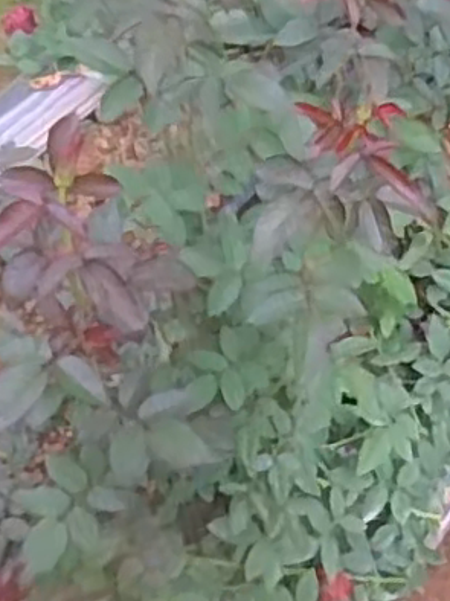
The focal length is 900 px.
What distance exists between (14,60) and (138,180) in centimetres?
77.6

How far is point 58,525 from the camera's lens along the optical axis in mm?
783

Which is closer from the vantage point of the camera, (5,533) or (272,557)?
(5,533)

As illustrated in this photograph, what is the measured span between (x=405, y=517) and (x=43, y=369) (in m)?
0.609

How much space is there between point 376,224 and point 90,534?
1.325 ft

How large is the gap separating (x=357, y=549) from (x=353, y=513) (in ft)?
0.180

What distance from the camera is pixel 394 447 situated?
1.033 m

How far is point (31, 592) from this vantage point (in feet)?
2.507

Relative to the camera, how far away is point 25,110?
1442 mm

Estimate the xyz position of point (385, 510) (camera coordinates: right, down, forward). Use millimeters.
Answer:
(191, 250, 1067)

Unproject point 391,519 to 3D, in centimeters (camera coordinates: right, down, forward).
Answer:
(19.9, 26.1, 106.8)

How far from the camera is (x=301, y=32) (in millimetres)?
787

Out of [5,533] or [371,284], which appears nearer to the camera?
[5,533]

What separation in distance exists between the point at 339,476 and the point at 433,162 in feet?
1.267

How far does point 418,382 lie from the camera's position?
1.112 meters

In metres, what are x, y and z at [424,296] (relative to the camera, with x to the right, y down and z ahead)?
(0.265, -0.005, 1.186)

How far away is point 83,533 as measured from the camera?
2.606 ft

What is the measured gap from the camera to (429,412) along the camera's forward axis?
1.122 metres

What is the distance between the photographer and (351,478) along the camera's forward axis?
3.396 feet

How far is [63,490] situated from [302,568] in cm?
34.4
